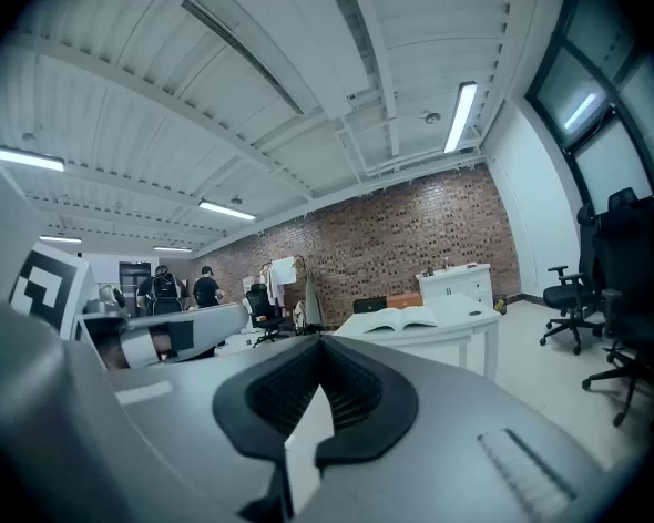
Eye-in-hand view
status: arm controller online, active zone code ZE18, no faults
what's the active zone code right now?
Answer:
ZE18
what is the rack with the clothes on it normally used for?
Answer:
it's used for hanging up clothes.
Does the spot at column 433, row 280 fall at a range of less than 4 ft from the camera? Reply YES or NO.
Answer:
NO
Could you work out the distance between the table near column 460, row 327 and the book near column 400, row 322, in feet?
Answer:
0.9 ft
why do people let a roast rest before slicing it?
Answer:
resting helps the meat hold onto its juices when it's cut.
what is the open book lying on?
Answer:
a white table
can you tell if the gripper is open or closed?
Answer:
i can't tell for sure, since it isn't clear from this view how its jaws are set.
If you stretched a string from the spot at column 217, row 219 straight to the spot at column 402, row 175, how long would it be, in feet?
Answer:
14.0 ft
Which one is closer to the lens, the book near column 400, row 322 or the table near column 460, row 327, in this image?
Answer:
the table
